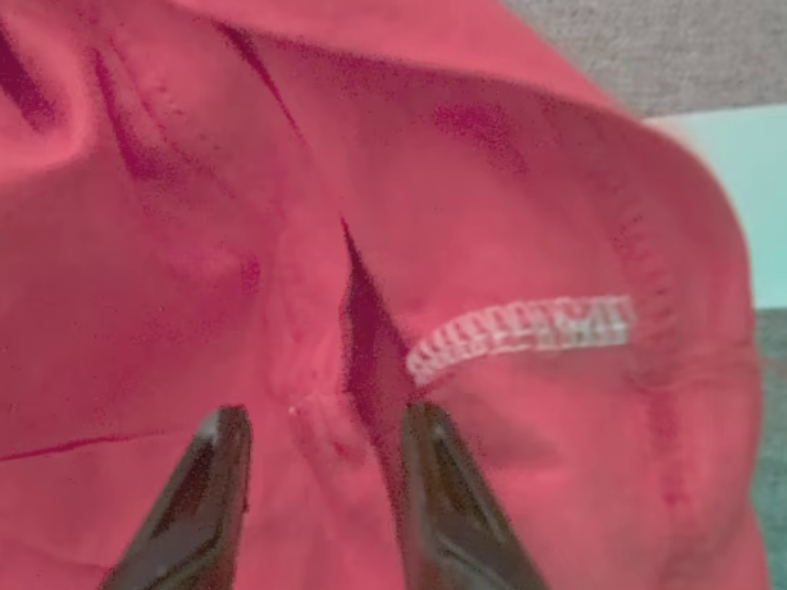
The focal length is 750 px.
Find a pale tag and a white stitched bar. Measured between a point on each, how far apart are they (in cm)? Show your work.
Pale tag: pixel (786, 203), depth ~ 11.0 cm
White stitched bar: pixel (517, 334), depth ~ 10.2 cm
Difference across the image ~ 4.6 cm
Depth difference = 11.0 - 10.2 = 0.8 cm
Total distance = sqrt(difference across the image**2 + depth difference**2) = sqrt(4.6**2 + 0.8**2) = 4.7 cm
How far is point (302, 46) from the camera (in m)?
0.109
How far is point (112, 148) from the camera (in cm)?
11.6
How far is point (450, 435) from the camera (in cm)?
9.8
